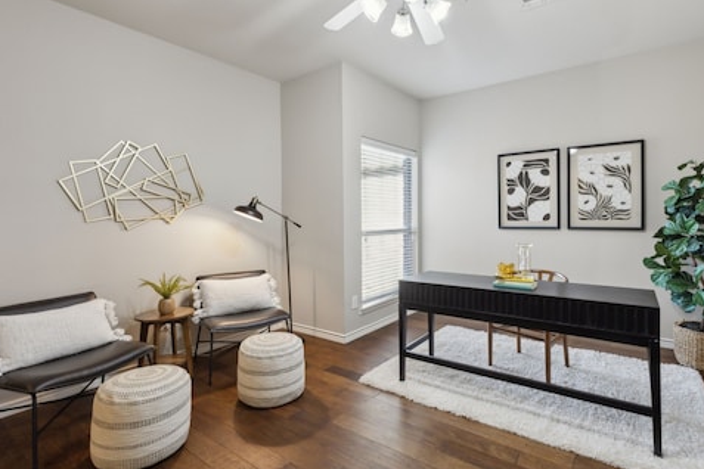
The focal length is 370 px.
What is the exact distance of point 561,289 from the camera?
225cm

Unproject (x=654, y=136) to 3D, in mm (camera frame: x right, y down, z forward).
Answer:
(2799, -906, 3143)

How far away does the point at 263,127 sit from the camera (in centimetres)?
391

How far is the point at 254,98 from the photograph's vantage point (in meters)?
3.82

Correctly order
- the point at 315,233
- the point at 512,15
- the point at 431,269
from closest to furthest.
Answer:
the point at 512,15, the point at 315,233, the point at 431,269

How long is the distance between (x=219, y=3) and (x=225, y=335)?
277 cm

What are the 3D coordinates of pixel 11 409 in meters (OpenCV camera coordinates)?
(-2.04, 1.05, 2.43)

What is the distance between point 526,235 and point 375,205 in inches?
66.8

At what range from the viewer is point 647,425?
206 centimetres

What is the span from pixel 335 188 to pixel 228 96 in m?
1.36

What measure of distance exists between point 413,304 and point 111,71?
2.87 metres

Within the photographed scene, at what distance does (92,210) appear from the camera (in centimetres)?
282

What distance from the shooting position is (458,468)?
184 cm

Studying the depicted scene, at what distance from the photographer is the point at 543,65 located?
3.47 m

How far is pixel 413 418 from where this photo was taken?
2.31m

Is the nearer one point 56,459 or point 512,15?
point 56,459

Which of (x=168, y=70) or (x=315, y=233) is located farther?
(x=315, y=233)

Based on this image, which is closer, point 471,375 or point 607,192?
point 471,375

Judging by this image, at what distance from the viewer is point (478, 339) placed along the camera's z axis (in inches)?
139

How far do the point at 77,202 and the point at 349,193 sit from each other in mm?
2118

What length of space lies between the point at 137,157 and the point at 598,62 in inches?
168

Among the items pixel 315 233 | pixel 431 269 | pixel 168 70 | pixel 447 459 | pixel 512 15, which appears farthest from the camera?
pixel 431 269

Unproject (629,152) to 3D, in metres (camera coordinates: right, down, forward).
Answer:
(2.63, -0.77, 3.24)
